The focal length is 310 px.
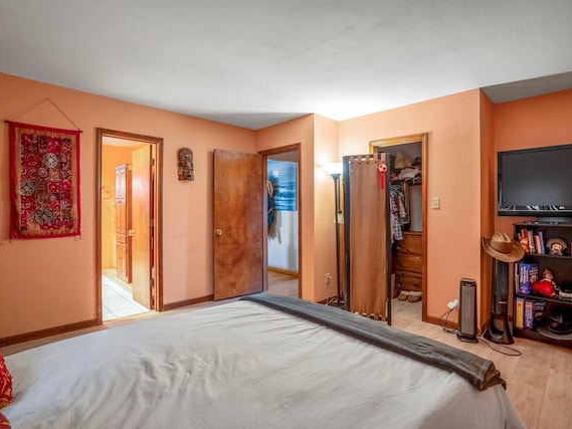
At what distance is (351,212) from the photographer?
11.2 ft

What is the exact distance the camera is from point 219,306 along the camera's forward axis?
1.93 metres

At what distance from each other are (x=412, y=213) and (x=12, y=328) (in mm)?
4833

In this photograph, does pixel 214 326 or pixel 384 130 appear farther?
pixel 384 130

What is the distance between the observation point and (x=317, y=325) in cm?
163

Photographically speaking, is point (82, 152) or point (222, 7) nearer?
point (222, 7)

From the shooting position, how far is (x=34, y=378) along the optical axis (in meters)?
1.11

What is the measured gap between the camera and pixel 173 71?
2.61 meters

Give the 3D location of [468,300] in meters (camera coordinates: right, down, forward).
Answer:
(1.69, 0.80, 2.85)

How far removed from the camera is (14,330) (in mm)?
2712

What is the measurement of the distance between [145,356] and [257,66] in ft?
7.25

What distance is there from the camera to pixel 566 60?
2.38 meters

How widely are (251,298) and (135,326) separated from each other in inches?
29.0

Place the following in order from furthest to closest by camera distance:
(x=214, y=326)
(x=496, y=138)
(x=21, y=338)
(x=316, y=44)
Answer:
(x=496, y=138) > (x=21, y=338) > (x=316, y=44) > (x=214, y=326)

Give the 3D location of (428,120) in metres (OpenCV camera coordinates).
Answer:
(1.51, -1.00, 3.28)

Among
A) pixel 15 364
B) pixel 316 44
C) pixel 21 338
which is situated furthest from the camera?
pixel 21 338

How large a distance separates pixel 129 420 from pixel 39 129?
2958 millimetres

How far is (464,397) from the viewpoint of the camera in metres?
1.05

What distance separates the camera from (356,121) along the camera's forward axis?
3.89 m

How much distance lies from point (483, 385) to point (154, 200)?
3.54 metres

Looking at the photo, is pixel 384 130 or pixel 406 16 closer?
pixel 406 16

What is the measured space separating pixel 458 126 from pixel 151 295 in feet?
12.8

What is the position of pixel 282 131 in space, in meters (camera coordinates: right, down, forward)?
(-0.04, -1.13, 4.17)
